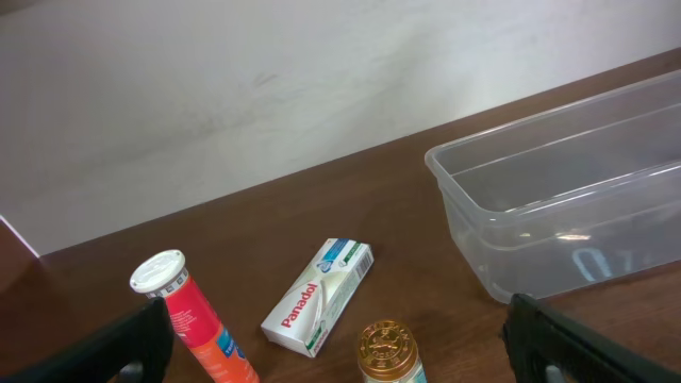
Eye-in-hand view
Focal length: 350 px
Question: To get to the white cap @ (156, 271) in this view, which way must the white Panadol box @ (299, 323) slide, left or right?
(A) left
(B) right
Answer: A

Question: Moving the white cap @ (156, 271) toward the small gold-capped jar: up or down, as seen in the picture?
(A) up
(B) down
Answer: B

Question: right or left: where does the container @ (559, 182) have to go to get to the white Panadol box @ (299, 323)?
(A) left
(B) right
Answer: A

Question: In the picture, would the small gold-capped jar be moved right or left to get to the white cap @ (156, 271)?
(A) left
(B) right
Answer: A

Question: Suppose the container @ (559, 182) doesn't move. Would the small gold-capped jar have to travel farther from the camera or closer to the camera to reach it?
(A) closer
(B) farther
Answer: B

